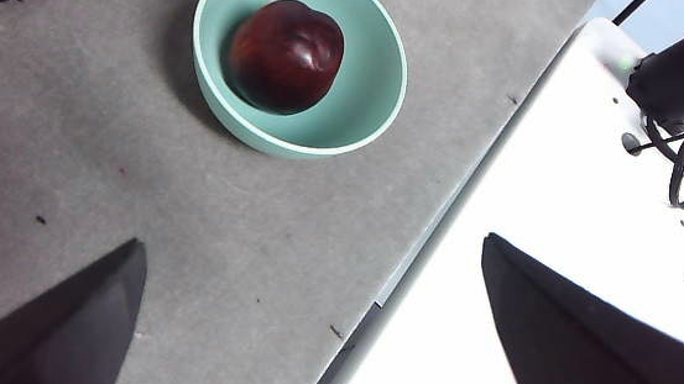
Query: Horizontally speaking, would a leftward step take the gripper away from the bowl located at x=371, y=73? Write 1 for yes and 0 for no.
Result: 1
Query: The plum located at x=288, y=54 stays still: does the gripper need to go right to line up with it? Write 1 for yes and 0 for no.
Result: 0
